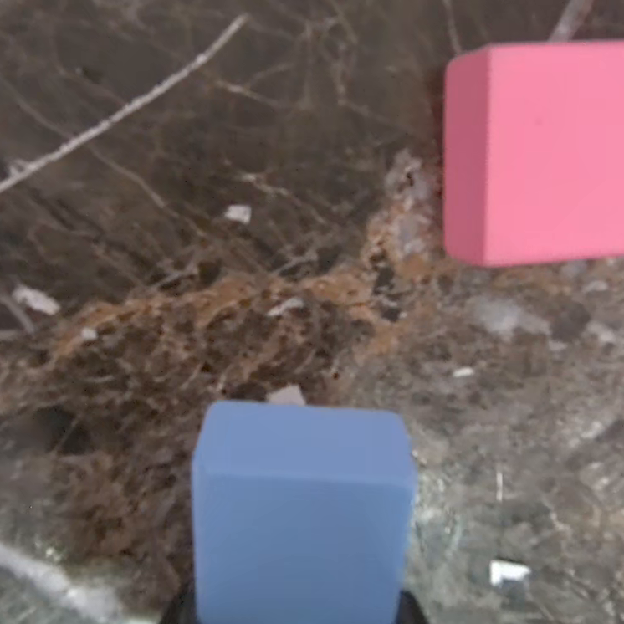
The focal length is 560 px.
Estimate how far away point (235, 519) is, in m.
0.075
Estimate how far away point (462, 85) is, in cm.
8.4
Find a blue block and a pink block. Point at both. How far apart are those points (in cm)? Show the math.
Blue block: at (303, 475), depth ≈ 7.2 cm
Pink block: at (615, 147), depth ≈ 8.1 cm
Offset in the image plane ≈ 6.2 cm
Depth offset = 8.1 - 7.2 = 0.9 cm
Straight-line distance = √(offset in the image plane² + depth offset²) = √(6.2² + 0.9²) = 6.3 cm
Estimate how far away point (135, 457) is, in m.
0.097
